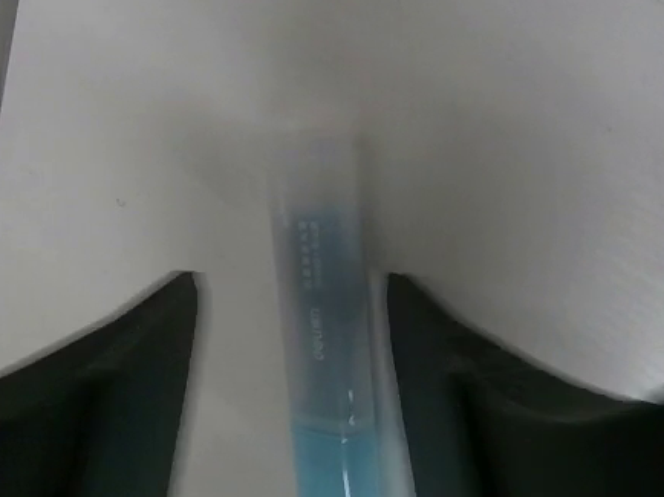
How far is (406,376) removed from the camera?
11.0 centimetres

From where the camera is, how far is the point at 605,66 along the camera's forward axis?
0.383 feet

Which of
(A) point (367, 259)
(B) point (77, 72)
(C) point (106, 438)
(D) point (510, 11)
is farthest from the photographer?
(B) point (77, 72)

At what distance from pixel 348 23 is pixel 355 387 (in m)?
0.094

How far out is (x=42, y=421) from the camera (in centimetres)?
6.2

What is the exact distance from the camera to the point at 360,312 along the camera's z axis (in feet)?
0.525

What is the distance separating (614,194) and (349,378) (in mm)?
81

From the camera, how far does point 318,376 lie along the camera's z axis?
0.166 metres

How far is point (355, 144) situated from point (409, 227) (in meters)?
0.024

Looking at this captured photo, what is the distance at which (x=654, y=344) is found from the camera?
0.129 m

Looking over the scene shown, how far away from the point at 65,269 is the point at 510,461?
20.3 cm

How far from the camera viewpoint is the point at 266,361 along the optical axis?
0.184 meters

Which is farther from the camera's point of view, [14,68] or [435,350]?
[14,68]

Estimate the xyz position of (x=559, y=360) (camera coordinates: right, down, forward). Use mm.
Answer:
(52, 26, 140)

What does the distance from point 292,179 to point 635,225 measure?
8.2cm

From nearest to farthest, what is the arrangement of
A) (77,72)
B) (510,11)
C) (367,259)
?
(510,11), (367,259), (77,72)

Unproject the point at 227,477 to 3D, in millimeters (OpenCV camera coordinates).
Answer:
(-36, 79, 210)

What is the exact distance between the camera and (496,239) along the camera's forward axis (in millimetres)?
138

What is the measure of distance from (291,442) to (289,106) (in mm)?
104

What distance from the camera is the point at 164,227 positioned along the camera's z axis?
7.40 inches

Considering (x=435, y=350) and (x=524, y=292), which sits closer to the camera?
(x=435, y=350)

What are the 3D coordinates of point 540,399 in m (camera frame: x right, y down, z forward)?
(0.025, 0.018, 0.072)

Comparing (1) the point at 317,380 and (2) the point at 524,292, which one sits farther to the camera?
(1) the point at 317,380
